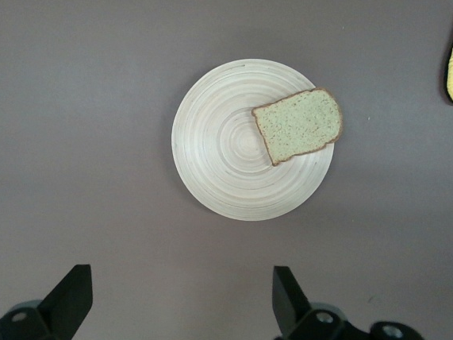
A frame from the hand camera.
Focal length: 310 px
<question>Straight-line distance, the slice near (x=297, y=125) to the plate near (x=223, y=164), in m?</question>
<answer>0.156 m</answer>
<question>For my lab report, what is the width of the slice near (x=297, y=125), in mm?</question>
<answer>139 mm</answer>
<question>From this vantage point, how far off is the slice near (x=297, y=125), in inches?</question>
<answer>22.0 in</answer>
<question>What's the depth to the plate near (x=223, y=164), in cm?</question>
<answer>60.8 cm</answer>
